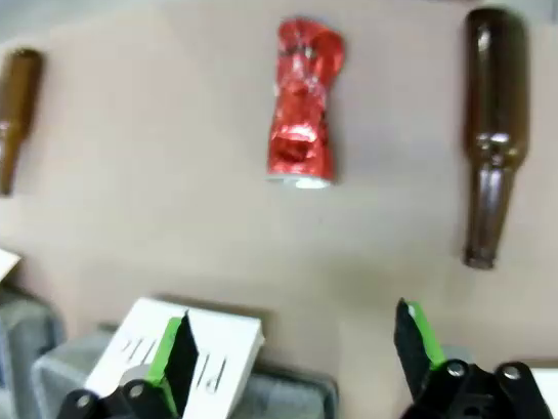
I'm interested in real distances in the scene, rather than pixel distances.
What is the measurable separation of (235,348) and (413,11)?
314 millimetres

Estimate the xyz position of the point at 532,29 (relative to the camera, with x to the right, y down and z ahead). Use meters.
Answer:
(0.218, -0.159, 0.242)

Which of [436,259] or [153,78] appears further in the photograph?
[153,78]

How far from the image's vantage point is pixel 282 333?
318mm

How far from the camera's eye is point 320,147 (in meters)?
0.262

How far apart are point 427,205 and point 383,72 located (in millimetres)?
114

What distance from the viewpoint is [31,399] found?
0.337 metres

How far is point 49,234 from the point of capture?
1.314 ft

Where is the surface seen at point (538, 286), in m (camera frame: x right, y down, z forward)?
(0.214, 0.060, 0.252)

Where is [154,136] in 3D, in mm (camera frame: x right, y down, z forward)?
(-122, -72, 349)

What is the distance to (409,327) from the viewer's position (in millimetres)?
121

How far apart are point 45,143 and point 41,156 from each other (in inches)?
0.66

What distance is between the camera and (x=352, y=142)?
0.969 feet

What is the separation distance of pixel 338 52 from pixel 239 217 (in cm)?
16.3

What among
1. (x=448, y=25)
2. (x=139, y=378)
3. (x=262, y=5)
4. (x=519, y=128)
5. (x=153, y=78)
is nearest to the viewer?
(x=139, y=378)

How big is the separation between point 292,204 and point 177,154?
0.121 m

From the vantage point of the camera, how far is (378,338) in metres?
0.294

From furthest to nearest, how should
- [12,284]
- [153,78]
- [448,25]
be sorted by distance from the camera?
1. [12,284]
2. [153,78]
3. [448,25]

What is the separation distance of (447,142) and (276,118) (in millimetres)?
136

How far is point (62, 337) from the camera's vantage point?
0.400 m

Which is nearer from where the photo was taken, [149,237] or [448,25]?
[448,25]

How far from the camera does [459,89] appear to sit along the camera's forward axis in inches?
10.55

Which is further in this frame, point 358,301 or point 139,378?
point 358,301
